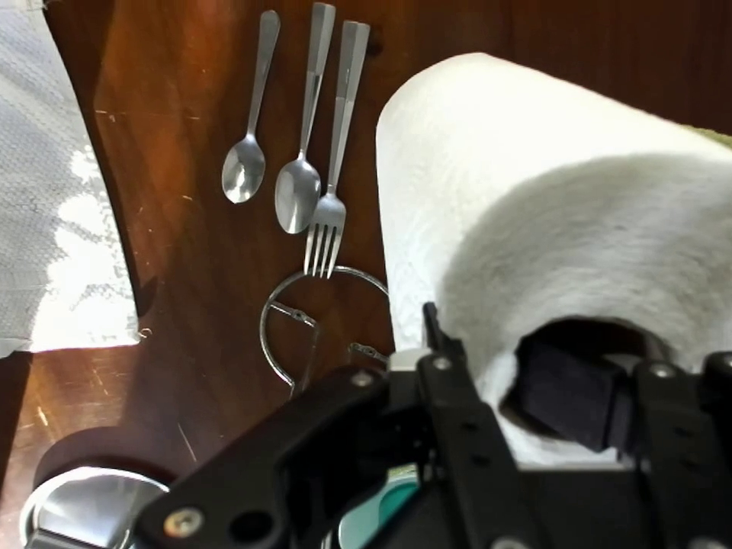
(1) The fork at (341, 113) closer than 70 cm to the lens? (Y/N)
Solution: Y.
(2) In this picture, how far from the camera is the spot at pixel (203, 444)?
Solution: The spot at pixel (203, 444) appears at a camera distance of 52.5 cm.
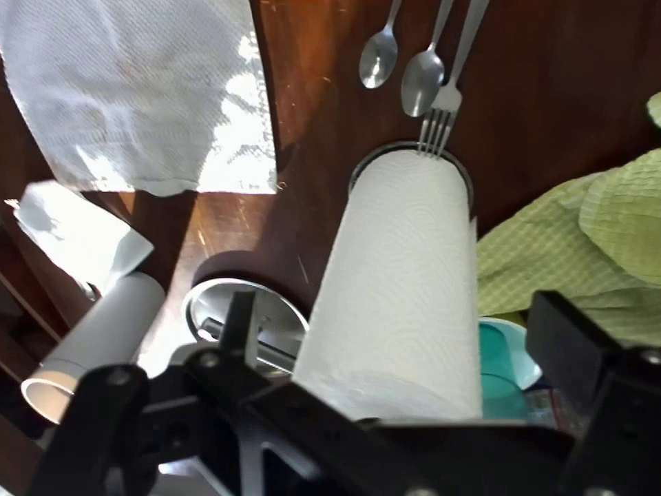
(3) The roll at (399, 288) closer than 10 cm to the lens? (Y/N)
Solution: N.
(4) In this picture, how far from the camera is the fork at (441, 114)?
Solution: The fork at (441, 114) appears at a camera distance of 46.3 cm.
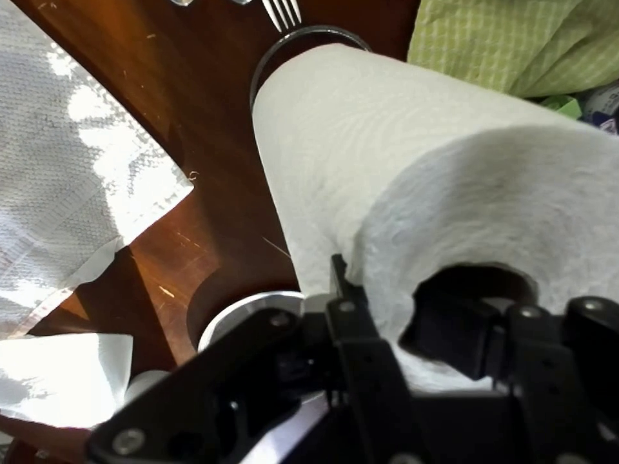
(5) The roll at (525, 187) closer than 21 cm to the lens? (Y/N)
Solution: Y.
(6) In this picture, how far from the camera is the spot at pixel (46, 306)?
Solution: The spot at pixel (46, 306) appears at a camera distance of 49.0 cm.
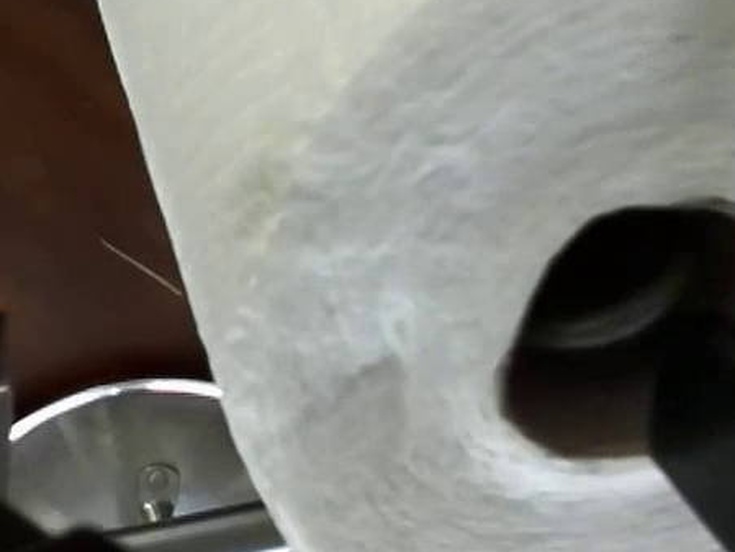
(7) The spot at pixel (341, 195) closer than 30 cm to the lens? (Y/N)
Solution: Y.
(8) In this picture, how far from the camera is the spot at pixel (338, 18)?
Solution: The spot at pixel (338, 18) appears at a camera distance of 14.8 cm.
